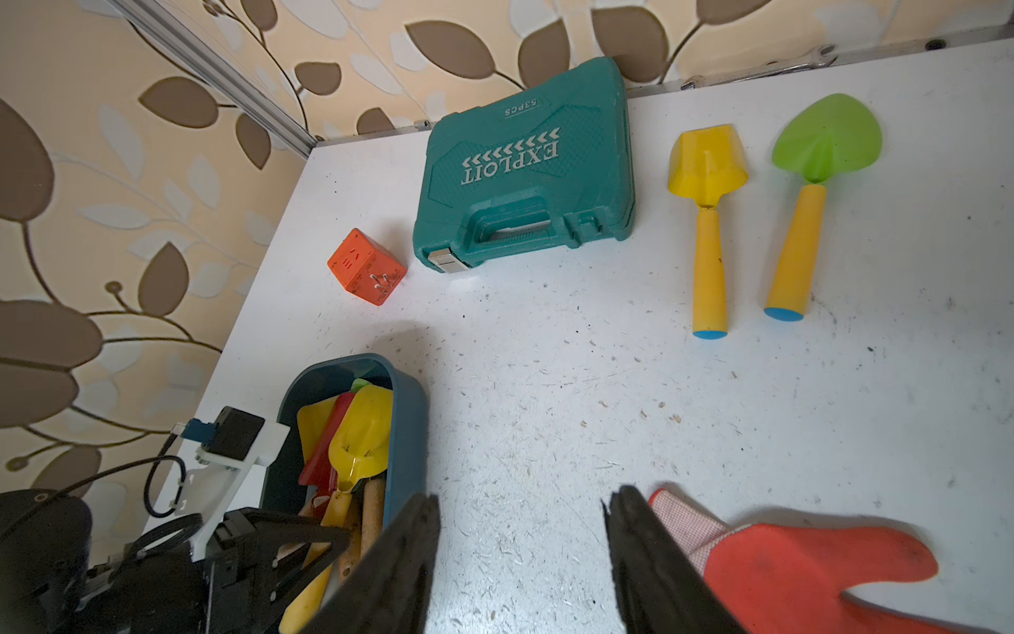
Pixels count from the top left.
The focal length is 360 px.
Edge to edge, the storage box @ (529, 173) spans 0.235m.
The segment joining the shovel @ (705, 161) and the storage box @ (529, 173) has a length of 0.163m.
